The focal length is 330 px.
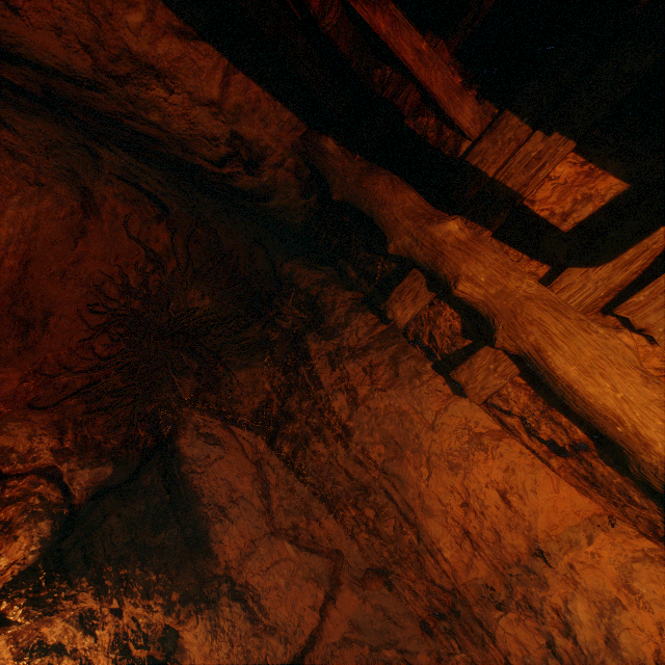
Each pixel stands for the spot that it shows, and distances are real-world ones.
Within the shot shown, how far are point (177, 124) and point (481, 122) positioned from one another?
2.05 metres

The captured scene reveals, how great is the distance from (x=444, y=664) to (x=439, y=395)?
1.95 metres

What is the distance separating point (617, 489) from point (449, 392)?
1.00 meters

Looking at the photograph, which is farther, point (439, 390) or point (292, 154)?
point (292, 154)

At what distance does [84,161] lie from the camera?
2.24 meters

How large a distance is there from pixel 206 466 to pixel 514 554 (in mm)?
2892

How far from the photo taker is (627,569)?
5.43ft

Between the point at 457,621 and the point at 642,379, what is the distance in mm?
2073

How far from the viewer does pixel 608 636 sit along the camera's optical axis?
1.69 meters

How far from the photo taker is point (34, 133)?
6.73 ft

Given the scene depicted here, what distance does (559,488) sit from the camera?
192 centimetres

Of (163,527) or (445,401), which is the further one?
(163,527)

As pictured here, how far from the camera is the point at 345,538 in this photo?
2785 mm

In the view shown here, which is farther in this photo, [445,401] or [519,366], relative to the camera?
[445,401]

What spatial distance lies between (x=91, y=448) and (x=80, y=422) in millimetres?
324

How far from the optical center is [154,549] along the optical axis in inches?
132

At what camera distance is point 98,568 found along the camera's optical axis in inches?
122

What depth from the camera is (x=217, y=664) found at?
126 inches

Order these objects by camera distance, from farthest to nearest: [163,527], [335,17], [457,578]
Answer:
[163,527], [457,578], [335,17]

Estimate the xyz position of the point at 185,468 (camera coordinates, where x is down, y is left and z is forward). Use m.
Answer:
(1.44, 1.56, 3.54)

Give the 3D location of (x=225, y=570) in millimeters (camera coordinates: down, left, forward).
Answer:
(2450, 1094, 3416)

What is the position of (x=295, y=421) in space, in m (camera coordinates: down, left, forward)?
(0.81, 0.34, 3.03)

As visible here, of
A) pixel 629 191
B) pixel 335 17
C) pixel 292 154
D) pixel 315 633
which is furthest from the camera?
pixel 315 633
